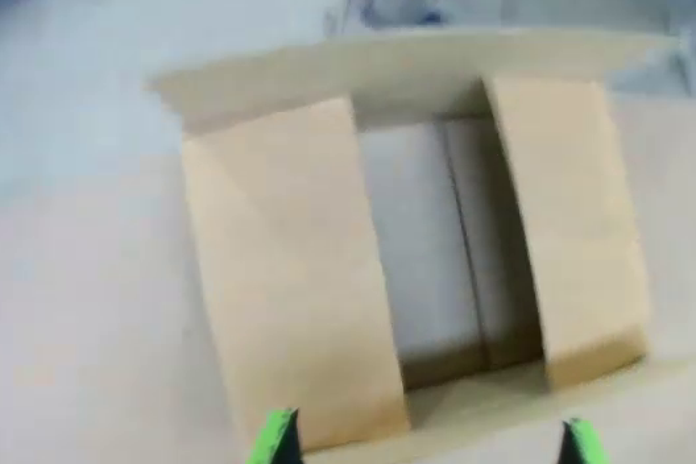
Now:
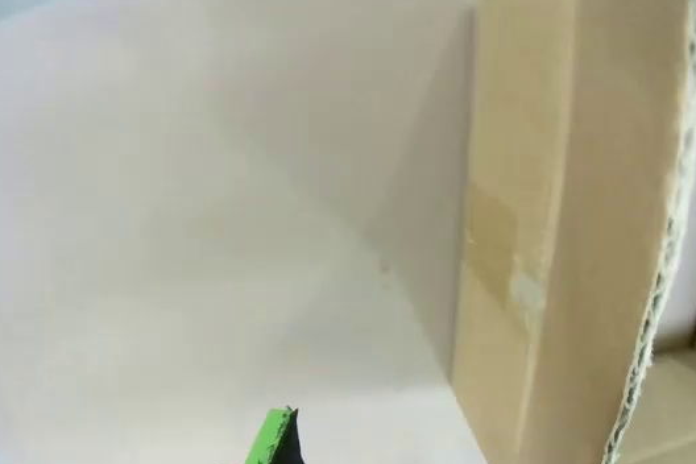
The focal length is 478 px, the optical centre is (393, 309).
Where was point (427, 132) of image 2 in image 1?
[194, 242]
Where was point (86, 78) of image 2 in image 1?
[26, 231]
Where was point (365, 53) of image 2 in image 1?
[155, 203]
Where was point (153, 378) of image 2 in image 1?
[60, 414]
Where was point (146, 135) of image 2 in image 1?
[54, 261]
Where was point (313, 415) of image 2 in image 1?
[158, 444]
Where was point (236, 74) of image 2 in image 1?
[94, 224]
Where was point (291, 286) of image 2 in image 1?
[131, 347]
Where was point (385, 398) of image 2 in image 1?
[204, 431]
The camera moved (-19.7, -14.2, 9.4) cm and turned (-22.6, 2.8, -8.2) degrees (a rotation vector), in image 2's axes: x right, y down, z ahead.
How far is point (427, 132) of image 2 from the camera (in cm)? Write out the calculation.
Same point in image 1: (194, 242)
Lens distortion: too large to triangulate
Estimated depth ≈ 24.7 cm
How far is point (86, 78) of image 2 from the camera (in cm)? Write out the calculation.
Same point in image 1: (26, 231)
Lens distortion: too large to triangulate
Estimated depth ≈ 19.2 cm
